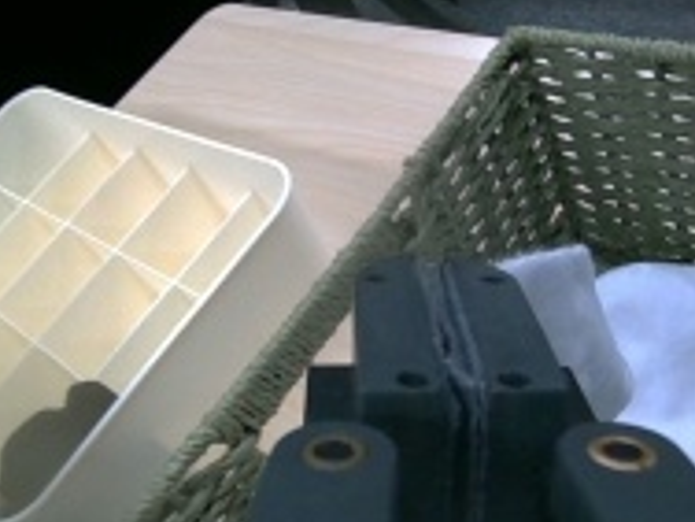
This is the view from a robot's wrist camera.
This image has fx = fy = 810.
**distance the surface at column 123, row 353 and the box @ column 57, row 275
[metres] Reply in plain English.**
They're about 0.105 m apart.

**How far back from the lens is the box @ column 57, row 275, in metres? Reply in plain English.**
The depth is 0.465 m.

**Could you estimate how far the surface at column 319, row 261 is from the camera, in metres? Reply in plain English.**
The surface at column 319, row 261 sits about 0.385 m away.

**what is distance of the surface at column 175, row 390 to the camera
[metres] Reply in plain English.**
Depth: 0.340 m.

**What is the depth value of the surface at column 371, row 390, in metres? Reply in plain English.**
Depth: 0.079 m.

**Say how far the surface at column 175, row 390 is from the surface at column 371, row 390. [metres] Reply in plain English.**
Estimated: 0.274 m.

